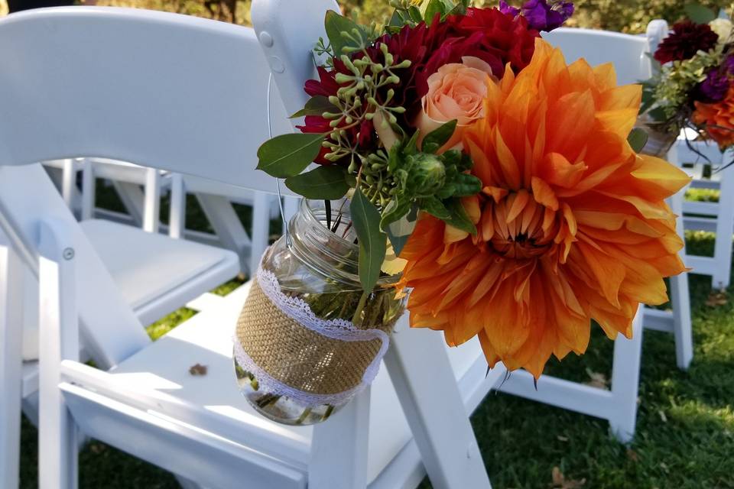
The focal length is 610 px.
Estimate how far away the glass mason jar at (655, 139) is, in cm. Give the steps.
Edges: (635, 123), (673, 145)
True span ≈ 9.3 cm
Apparent span = √((673 − 635)² + (145 − 123)²) = 44 px
Depth = focal length × true span / apparent span = 610 × 9.3 / 44 = 128.9 cm
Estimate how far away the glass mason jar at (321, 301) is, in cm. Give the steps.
Edges: (348, 204), (260, 414)
True span ≈ 21.3 cm
Apparent span = √((348 − 260)² + (414 − 204)²) = 228 px
Depth = focal length × true span / apparent span = 610 × 21.3 / 228 = 57.0 cm
